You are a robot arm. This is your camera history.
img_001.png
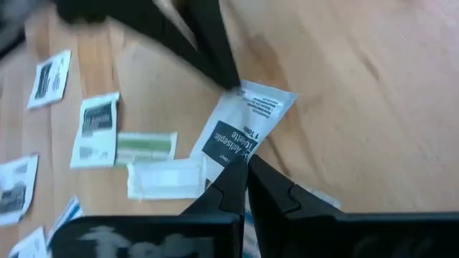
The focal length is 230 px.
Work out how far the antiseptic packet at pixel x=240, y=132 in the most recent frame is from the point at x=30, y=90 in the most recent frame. 25.0 centimeters
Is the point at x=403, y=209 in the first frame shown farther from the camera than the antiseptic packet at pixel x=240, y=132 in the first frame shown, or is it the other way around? the antiseptic packet at pixel x=240, y=132 in the first frame shown
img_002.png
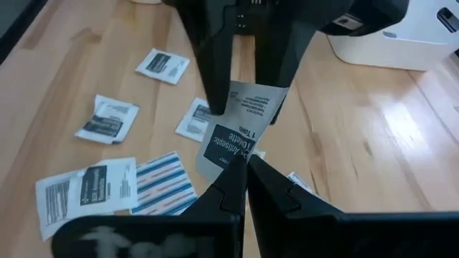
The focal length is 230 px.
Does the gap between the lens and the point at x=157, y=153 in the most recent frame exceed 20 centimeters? yes
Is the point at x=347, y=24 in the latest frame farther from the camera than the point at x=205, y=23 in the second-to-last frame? yes
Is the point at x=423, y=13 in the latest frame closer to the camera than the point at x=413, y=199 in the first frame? no
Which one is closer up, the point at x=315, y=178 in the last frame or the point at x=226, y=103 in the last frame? the point at x=226, y=103 in the last frame
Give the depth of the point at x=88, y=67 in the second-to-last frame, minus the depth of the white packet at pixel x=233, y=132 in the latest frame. 8.2 centimeters
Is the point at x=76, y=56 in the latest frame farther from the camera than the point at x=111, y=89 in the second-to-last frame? yes
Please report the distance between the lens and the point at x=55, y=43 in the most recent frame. 30.5 centimeters
